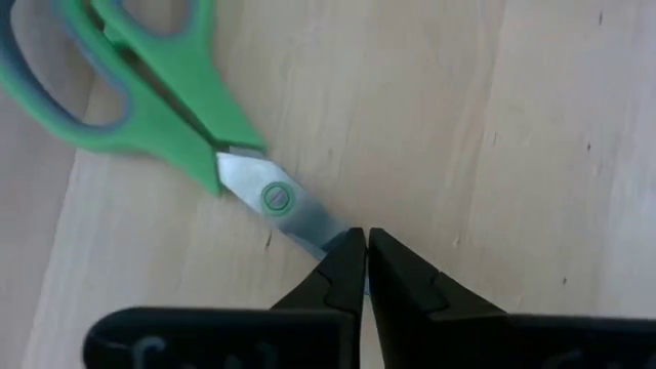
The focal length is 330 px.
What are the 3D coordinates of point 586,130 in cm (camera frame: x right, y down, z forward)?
(8.2, -1.8, 10.5)

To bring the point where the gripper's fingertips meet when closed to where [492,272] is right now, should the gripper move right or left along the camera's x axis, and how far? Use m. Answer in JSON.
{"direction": "right", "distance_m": 0.041}

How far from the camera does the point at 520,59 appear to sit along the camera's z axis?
0.347ft

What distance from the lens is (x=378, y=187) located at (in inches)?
4.07

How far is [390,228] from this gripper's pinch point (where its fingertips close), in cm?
1.2

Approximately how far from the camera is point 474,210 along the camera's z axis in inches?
4.12

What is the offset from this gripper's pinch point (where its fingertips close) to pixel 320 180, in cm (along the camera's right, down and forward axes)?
(-1.3, -2.1, -0.6)

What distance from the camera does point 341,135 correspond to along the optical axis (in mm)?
104

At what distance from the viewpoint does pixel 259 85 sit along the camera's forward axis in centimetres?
10.5

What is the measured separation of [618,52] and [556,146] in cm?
3.6

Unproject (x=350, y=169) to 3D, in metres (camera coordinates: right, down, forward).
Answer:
(0.006, -0.006, 0.104)

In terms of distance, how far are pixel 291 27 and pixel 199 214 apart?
0.218 ft

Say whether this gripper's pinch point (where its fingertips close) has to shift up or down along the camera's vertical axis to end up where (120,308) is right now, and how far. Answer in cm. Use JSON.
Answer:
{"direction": "down", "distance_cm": 1.9}

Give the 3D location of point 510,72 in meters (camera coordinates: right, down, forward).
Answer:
(0.058, -0.037, 0.106)

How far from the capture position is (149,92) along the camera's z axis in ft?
0.324

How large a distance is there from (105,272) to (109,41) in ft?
0.235

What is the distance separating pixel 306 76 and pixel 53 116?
7.6cm

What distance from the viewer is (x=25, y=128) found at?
0.106 meters

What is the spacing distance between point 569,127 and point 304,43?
8.8cm

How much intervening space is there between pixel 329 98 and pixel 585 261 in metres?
0.096

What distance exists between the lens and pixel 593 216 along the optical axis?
10.4cm

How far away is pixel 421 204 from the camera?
0.340ft
